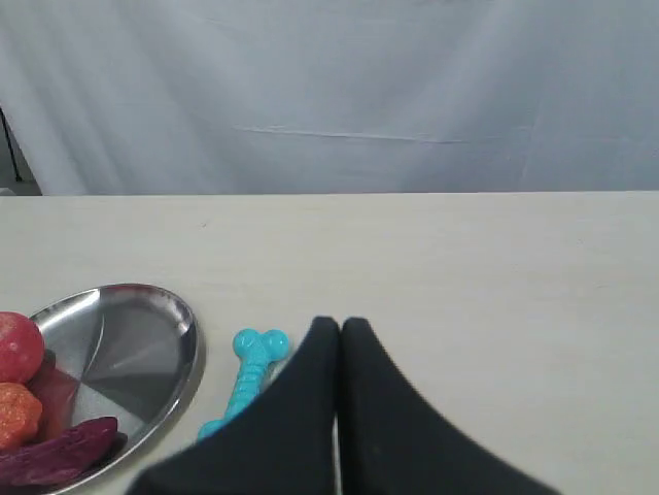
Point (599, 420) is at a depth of 44 centimeters.
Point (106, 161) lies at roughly 120 centimeters from the camera.
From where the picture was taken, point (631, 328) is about 50 centimeters away.
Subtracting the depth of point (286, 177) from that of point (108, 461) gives -74 centimeters.
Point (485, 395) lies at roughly 47 centimeters from the camera.
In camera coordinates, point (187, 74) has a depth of 106 centimeters.
